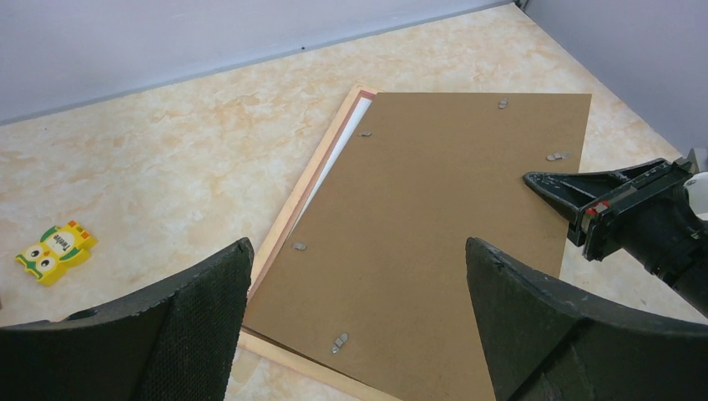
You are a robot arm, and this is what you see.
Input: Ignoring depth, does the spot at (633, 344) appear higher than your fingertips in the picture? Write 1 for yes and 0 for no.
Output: 0
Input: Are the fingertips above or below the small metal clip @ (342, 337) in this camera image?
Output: above
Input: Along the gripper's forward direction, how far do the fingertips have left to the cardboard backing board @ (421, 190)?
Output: 20.9 cm
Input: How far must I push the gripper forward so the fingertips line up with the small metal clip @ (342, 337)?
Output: 4.9 cm
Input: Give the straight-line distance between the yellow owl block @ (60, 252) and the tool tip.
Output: 44.1 cm
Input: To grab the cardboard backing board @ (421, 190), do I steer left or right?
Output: right
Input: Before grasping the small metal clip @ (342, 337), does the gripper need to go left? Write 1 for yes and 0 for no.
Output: 1
